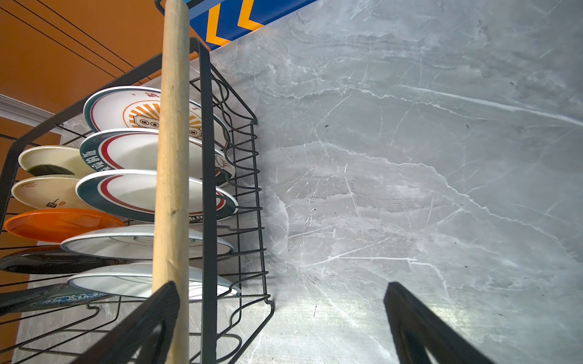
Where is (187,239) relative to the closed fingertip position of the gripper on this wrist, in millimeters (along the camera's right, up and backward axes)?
(-55, 16, -23)

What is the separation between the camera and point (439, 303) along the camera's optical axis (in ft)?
0.704

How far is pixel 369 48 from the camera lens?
308mm

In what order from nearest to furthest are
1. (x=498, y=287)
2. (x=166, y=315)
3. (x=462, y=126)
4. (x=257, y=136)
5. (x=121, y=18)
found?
(x=166, y=315) < (x=498, y=287) < (x=462, y=126) < (x=257, y=136) < (x=121, y=18)

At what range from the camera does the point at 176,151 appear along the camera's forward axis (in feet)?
0.422

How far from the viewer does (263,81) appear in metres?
0.372

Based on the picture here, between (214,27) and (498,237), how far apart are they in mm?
552

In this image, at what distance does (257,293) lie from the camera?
0.960ft

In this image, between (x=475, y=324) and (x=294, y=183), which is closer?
(x=475, y=324)

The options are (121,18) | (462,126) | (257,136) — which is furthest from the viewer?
(121,18)

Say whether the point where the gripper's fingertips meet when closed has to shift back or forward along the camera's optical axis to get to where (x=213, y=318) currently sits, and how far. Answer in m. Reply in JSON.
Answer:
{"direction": "forward", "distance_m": 0.051}

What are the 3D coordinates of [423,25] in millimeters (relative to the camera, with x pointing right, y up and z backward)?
(193, 197, -284)

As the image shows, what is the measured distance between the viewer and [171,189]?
0.121m

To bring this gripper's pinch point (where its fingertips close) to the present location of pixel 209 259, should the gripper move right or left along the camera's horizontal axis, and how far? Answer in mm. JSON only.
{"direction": "left", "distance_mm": 56}

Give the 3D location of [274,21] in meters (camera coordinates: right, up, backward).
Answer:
(-0.019, 0.282, -0.397)

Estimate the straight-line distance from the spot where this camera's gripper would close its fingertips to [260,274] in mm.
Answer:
200

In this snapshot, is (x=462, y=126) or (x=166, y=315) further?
(x=462, y=126)

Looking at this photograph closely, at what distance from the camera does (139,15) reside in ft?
1.299

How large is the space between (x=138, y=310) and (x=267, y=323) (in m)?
0.252

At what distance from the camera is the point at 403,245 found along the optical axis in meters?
0.238

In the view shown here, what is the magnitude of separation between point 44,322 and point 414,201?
793mm

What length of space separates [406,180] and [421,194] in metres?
0.022

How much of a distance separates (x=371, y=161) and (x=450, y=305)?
16.6 centimetres

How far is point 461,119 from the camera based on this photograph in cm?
24.3

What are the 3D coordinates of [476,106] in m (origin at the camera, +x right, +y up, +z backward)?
(0.226, 0.076, -0.240)

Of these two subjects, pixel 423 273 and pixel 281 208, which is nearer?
pixel 423 273

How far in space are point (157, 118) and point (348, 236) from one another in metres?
0.294
